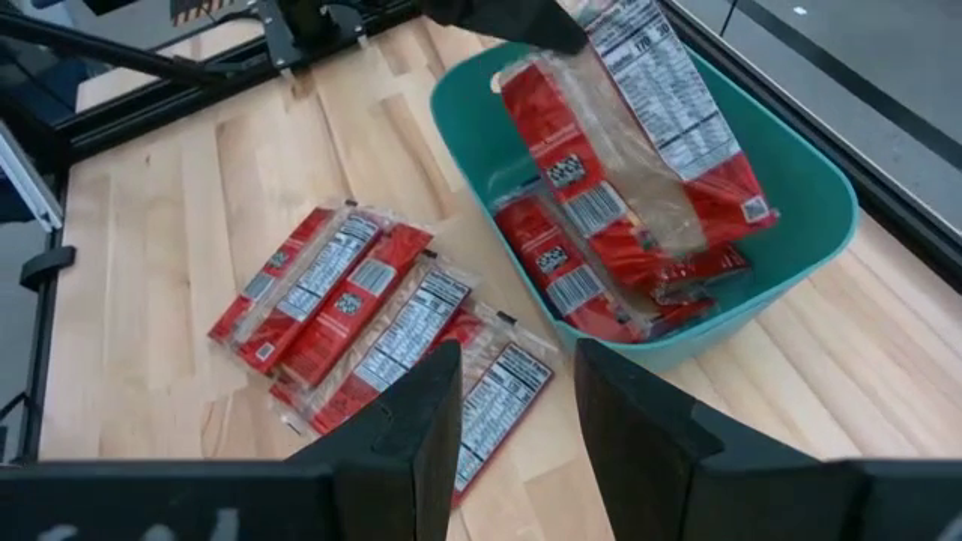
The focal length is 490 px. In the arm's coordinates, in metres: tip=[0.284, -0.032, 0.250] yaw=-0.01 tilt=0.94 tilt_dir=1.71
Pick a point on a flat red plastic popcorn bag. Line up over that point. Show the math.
Flat red plastic popcorn bag: at (660, 104)
Going straight down, the gripper lands at: (568, 505)
Error right in the image ≈ 0.077 m
Error up in the image ≈ 0.190 m
Image right, in the arm's axes = (cos(yaw), sin(yaw)) = (cos(-0.01), sin(-0.01)) = (1.000, -0.010)
Image up, in the arm's axes = (-sin(yaw), cos(yaw)) = (0.010, 1.000)
Move = error right × image right + error up × image up = 0.077 × (1.000, -0.010) + 0.190 × (0.010, 1.000) = (0.079, 0.189) m
Goal = tip + move = (0.284, -0.032) + (0.079, 0.189) = (0.363, 0.157) m
Distance to move = √(0.079² + 0.189²) = 0.205 m
Lined up before moving (within 0.02 m)? 0.205 ≥ 0.02, so no
